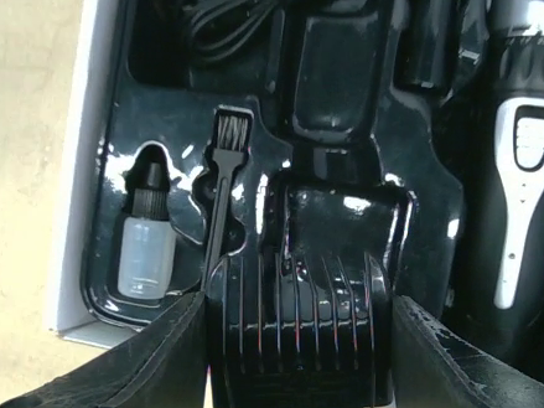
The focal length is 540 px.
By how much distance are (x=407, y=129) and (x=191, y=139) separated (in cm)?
8.2

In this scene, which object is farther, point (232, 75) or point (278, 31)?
point (232, 75)

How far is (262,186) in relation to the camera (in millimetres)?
204

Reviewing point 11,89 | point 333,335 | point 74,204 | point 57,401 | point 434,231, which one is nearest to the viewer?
point 57,401

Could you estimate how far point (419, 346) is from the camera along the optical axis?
0.101 metres

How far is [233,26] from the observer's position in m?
0.236

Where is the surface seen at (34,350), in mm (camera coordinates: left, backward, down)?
(124, -287, 77)

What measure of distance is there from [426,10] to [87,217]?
151 mm

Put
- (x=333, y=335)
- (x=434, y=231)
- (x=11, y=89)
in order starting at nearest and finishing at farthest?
(x=333, y=335) → (x=434, y=231) → (x=11, y=89)

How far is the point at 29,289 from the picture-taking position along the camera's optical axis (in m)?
0.288

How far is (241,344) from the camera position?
0.132 metres

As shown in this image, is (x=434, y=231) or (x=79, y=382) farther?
(x=434, y=231)

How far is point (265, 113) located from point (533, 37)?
0.329 feet

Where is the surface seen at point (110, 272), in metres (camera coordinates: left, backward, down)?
(0.063, -0.217, 0.027)

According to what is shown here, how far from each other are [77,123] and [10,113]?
0.103m

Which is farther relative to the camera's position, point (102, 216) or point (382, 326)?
point (102, 216)

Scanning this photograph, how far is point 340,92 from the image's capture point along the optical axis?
227mm

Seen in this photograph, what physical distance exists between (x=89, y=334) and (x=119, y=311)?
14mm

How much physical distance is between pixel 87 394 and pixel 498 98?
0.547 ft

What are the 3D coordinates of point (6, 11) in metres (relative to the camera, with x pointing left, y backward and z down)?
(0.139, -0.294, -0.101)

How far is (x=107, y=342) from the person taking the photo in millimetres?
213

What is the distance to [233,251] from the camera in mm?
207

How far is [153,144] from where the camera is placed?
0.702 ft
